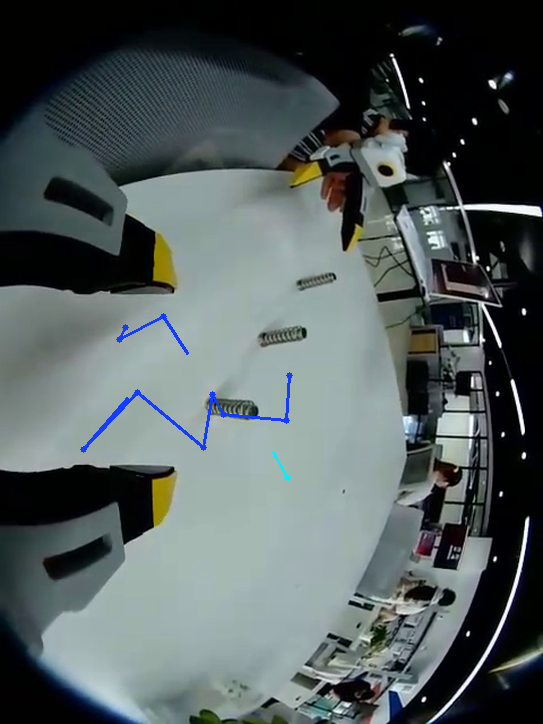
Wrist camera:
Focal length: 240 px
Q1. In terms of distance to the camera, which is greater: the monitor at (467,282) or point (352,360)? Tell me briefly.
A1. The monitor at (467,282), I'd say.

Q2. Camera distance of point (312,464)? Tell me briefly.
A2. It's roughly 35.2 centimetres from the lens.

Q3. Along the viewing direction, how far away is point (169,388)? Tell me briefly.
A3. The camera is 18.8 centimetres from point (169,388).

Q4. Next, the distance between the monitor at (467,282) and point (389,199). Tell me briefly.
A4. 511.9 centimetres or so.

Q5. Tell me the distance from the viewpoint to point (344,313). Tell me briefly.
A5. 45.6 centimetres or so.

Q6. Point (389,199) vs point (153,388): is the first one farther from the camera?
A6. yes

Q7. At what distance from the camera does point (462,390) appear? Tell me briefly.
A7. Roughly 370.2 centimetres from the viewpoint.

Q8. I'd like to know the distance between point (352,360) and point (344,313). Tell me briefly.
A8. It comes to 9.6 centimetres.

